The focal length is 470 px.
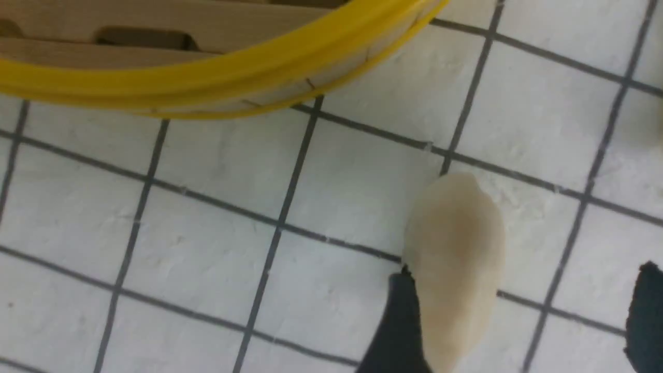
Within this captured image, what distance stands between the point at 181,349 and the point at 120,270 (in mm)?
37

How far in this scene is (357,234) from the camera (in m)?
0.17

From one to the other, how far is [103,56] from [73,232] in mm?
73

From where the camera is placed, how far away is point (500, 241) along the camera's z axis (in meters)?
0.16

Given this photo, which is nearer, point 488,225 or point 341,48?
point 341,48

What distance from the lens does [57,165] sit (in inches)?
6.66

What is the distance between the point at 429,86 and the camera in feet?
0.53

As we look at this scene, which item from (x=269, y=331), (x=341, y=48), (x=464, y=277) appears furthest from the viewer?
(x=269, y=331)

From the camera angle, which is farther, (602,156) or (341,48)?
(602,156)

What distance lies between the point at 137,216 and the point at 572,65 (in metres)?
0.16

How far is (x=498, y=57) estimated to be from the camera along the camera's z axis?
6.31 inches

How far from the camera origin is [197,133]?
166 mm

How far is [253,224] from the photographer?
168mm

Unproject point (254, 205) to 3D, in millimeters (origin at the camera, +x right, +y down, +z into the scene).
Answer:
(-31, 4, 168)

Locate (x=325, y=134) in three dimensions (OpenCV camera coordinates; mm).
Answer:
(-6, -21, 165)

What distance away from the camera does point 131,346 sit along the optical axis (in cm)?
17.4

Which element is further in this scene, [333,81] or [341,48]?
[333,81]

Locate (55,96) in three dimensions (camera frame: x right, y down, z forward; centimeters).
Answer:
(-6.4, -2.2, 10.5)

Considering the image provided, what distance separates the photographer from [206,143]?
16.7 centimetres

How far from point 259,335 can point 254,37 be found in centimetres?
10.4

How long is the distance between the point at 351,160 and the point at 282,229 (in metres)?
0.04

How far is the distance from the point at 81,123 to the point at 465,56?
136mm

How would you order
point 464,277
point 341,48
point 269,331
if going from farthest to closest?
point 269,331 > point 464,277 > point 341,48
